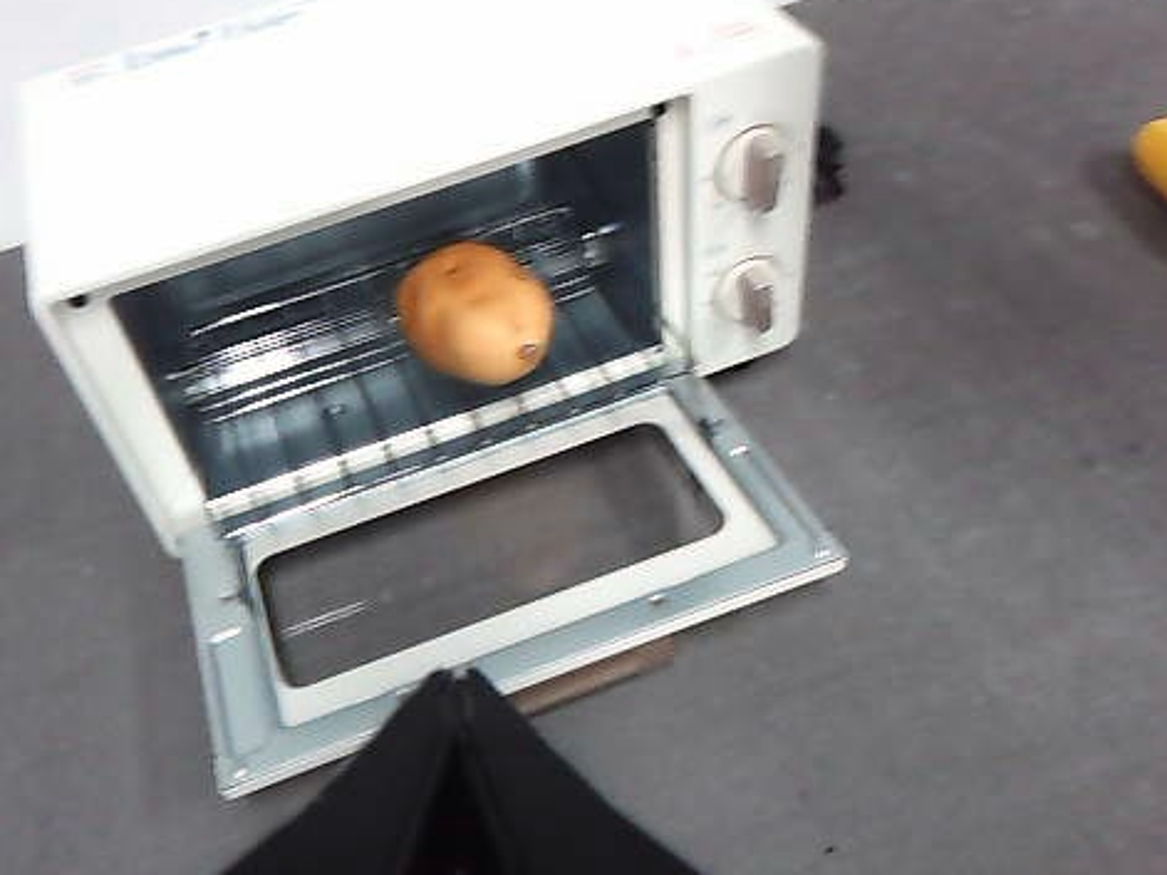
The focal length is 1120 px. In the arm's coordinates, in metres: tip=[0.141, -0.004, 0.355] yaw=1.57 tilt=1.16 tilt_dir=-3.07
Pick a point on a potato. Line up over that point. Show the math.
Potato: at (476, 313)
Where the gripper would land: below the picture
Offset right in the picture ≈ -0.025 m
Offset up in the picture ≈ 0.370 m
Picture right, in the arm's axes = (cos(yaw), sin(yaw)) = (cos(1.57), sin(1.57)) = (0.001, 1.000)
Picture up, in the arm's axes = (-sin(yaw), cos(yaw)) = (-1.000, 0.001)
Move = offset right * picture right + offset up * picture up = -0.025 * (0.001, 1.000) + 0.370 * (-1.000, 0.001) = (-0.370, -0.025) m
Goal = tip + move = (0.141, -0.004) + (-0.370, -0.025) = (-0.229, -0.029) m
Distance to move = sqrt((-0.370)^2 + (-0.025)^2) = 0.371 m
Lined up already (within 0.02 m)? 0.371 >= 0.02, so no
